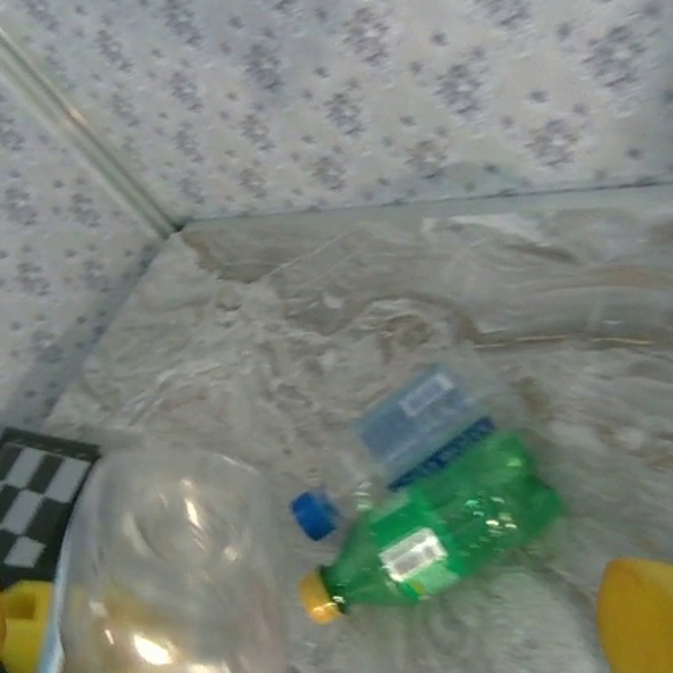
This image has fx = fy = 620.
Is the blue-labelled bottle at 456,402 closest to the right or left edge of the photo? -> right
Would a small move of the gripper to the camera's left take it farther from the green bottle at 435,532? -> yes
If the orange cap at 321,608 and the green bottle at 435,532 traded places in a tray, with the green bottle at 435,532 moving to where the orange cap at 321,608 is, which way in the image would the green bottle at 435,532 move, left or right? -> left
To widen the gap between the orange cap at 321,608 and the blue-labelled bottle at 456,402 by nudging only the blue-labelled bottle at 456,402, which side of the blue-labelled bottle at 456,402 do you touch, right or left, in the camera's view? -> left
